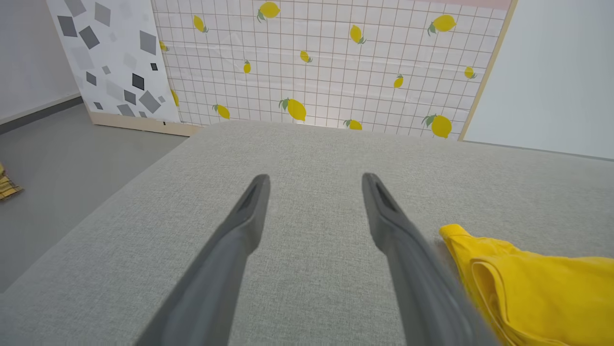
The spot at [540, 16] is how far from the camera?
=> Approx. 804 mm
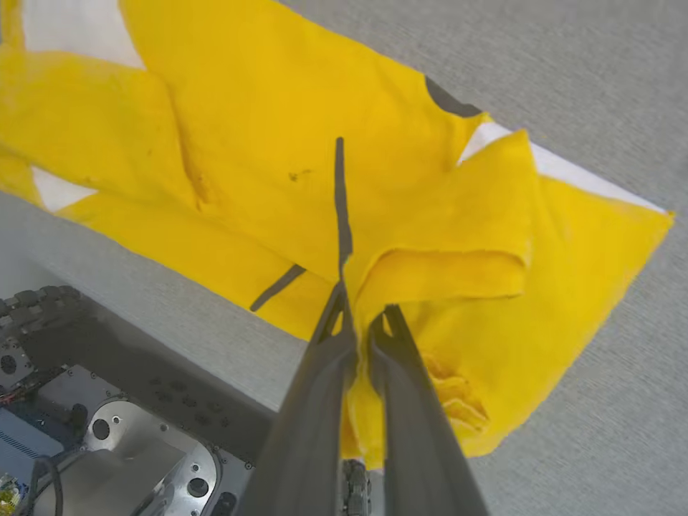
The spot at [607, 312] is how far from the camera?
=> Approx. 160 mm
